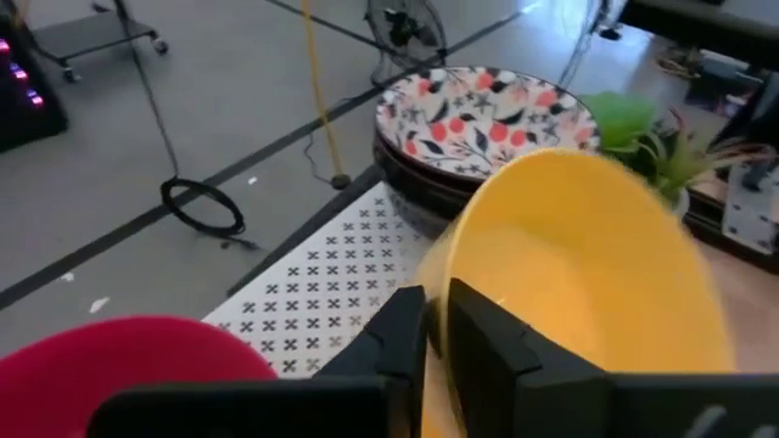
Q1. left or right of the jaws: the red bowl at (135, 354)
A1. From what I can see, left.

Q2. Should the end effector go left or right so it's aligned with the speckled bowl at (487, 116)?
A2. Going by the photo, right.

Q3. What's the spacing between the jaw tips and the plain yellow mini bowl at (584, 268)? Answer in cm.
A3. The plain yellow mini bowl at (584, 268) is 8.2 cm away.

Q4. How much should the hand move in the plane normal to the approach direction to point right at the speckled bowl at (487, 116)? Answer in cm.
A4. In the gripper frame, pointing the fingers straight at the speckled bowl at (487, 116) calls for a shift of 5.2 cm right and 3.3 cm up.

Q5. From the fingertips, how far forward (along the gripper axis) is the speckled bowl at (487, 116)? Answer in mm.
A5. Around 173 mm forward.

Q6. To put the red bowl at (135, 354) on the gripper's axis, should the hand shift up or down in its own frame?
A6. To aim directly at the red bowl at (135, 354), the end effector must shift, in its own frame, down.

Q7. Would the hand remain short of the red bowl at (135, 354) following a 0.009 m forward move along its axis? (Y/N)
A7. Y

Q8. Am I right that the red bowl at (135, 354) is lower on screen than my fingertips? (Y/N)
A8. Y.

